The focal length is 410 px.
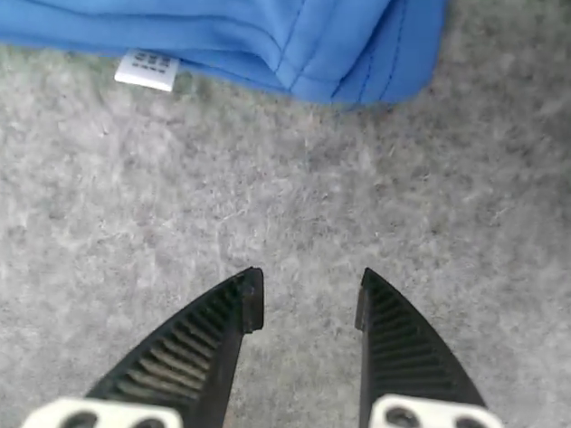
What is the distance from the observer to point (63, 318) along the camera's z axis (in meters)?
0.156

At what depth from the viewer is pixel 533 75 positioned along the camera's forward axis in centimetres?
12.7

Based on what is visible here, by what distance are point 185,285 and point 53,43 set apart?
3.40 inches

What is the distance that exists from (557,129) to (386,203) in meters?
0.060

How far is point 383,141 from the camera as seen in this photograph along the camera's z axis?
0.134 m

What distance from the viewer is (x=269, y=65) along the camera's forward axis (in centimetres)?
11.4

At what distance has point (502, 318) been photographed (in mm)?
156

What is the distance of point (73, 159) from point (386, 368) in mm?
115

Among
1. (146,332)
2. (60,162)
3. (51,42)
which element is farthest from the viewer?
(146,332)

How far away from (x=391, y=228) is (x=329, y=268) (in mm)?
26

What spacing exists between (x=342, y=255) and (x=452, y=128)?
5.6 centimetres

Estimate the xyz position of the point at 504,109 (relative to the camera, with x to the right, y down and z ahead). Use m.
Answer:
(0.070, -0.034, 0.130)

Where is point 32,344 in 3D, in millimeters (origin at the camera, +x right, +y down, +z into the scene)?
(-98, 50, 160)

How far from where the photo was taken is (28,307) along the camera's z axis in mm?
154

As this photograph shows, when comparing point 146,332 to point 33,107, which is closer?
point 33,107

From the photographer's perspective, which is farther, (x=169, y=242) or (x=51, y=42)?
(x=169, y=242)

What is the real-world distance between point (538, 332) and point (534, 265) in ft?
0.100

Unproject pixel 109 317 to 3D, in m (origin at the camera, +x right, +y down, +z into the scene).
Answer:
(-0.066, 0.039, 0.156)

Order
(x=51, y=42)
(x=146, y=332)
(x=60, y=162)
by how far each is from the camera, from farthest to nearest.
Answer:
(x=146, y=332) > (x=60, y=162) > (x=51, y=42)

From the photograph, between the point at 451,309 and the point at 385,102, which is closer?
the point at 385,102

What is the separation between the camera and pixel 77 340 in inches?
6.27

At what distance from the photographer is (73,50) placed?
0.121 metres

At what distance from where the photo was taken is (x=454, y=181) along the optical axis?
13.8cm
